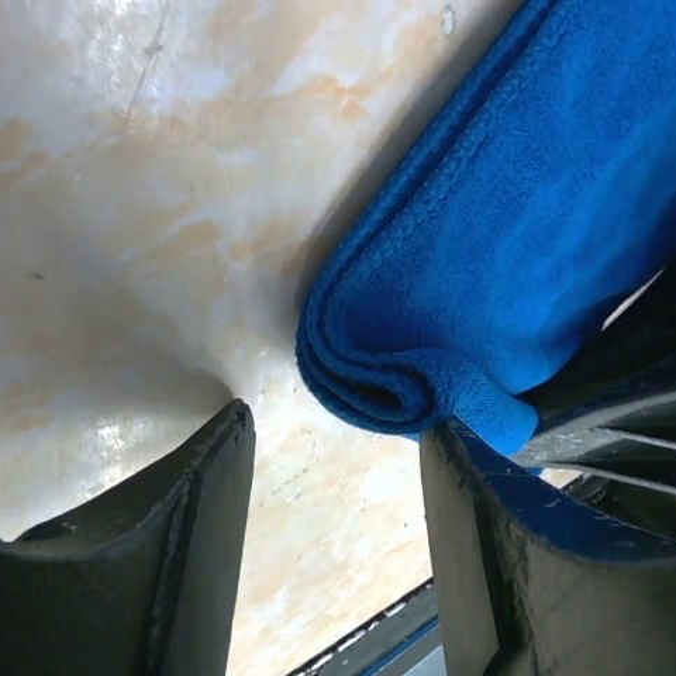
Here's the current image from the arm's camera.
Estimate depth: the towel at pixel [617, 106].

161 millimetres.

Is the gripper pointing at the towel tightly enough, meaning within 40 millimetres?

No.

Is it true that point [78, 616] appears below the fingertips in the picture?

Yes.

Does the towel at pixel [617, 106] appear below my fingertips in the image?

No.

